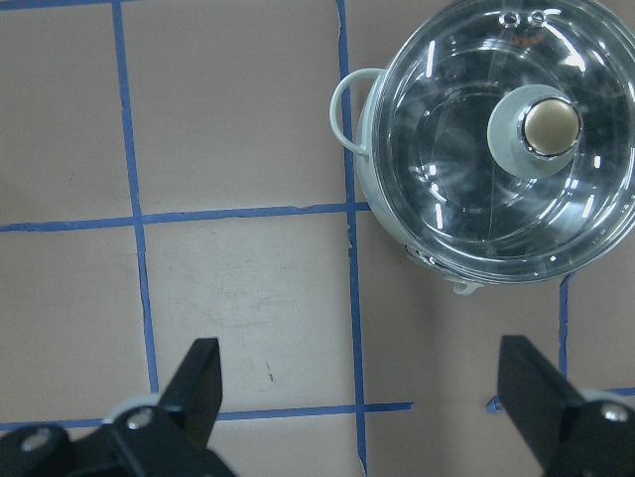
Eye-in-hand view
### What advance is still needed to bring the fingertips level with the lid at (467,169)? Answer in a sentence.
The gripper's remaining advance to be level with the lid at (467,169) is 295 millimetres.

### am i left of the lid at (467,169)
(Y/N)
Y

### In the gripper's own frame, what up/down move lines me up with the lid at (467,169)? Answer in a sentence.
For the arm to point straight at the lid at (467,169), its up/down shift in the gripper's frame is 43 millimetres up.

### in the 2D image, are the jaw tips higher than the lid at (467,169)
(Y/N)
N.

